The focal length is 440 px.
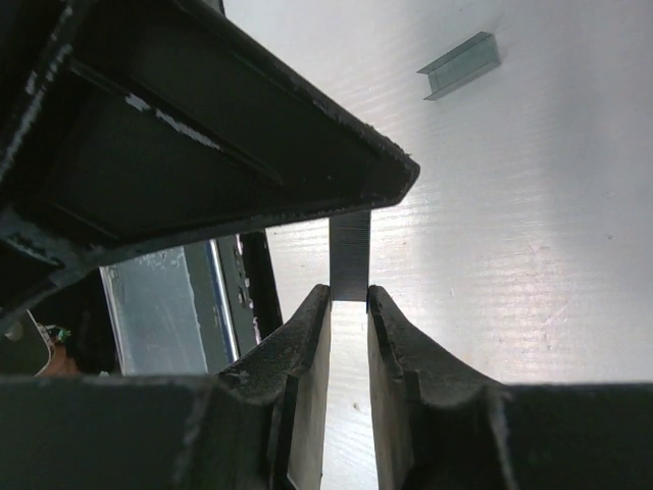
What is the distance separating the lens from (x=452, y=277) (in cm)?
19.9

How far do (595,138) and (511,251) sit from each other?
0.171ft

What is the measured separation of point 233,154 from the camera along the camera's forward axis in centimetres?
10.4

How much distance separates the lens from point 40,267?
0.101m

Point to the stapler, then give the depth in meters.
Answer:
(172, 153), 0.103 meters

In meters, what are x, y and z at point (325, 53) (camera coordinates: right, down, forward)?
(0.000, -0.105, 0.241)

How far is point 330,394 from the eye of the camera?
296mm

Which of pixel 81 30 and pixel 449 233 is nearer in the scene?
pixel 81 30

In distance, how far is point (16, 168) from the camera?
9.2 cm

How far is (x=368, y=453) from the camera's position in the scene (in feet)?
0.896

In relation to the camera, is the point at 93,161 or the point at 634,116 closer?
the point at 93,161

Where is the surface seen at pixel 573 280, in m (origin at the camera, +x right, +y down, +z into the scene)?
(0.091, 0.013, 0.155)

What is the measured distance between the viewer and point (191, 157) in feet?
0.340

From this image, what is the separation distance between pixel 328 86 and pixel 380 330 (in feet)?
0.590

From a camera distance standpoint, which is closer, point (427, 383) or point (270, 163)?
point (427, 383)

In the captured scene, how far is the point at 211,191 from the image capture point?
0.107 m

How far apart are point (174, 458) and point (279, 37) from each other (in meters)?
0.282

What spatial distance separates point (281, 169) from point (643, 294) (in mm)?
124
